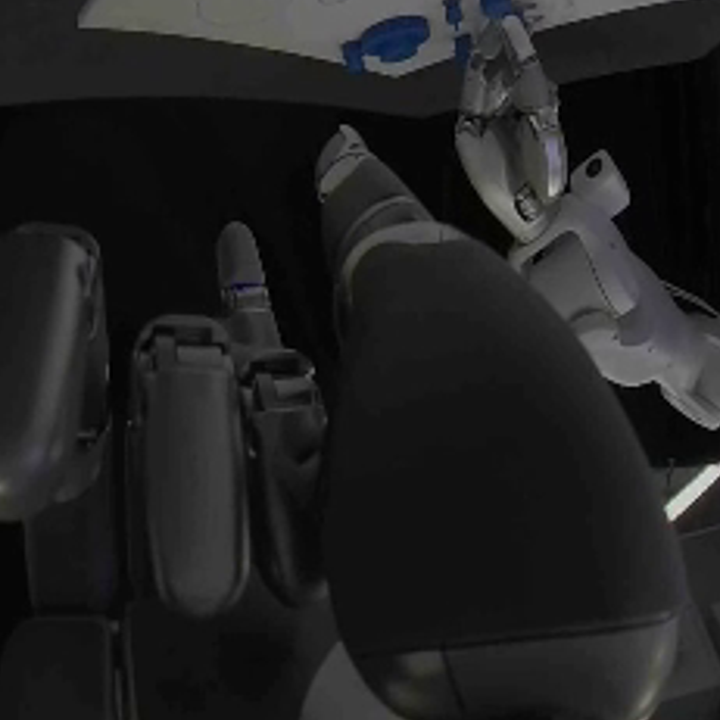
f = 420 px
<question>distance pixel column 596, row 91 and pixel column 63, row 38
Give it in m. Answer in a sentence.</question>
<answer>A straight line from pixel column 596, row 91 to pixel column 63, row 38 would be 1.380 meters long.</answer>
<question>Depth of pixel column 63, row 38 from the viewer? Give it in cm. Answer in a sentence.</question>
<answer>In camera coordinates, pixel column 63, row 38 has a depth of 18.8 centimeters.</answer>
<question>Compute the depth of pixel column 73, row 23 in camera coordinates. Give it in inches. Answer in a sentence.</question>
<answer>Pixel column 73, row 23 appears at a camera distance of 7.0 inches.</answer>
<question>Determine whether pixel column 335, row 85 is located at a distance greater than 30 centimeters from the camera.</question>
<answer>yes</answer>
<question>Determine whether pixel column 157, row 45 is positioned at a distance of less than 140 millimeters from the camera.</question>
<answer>no</answer>
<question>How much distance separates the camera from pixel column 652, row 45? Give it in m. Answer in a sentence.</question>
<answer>The camera is separated from pixel column 652, row 45 by 0.441 meters.</answer>
